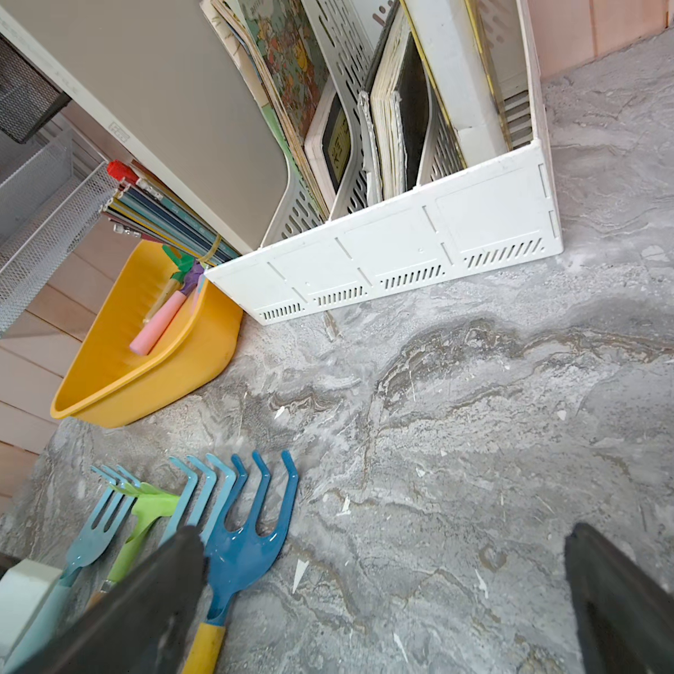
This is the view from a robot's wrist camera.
Suppose a sheet of paper hides the photo's right half. Would most of the yellow storage box at [119, 385] be hidden?
no
Trimming one side off the image so that the white file organizer at [478, 221] stays in, which side goes, the right or left?
left
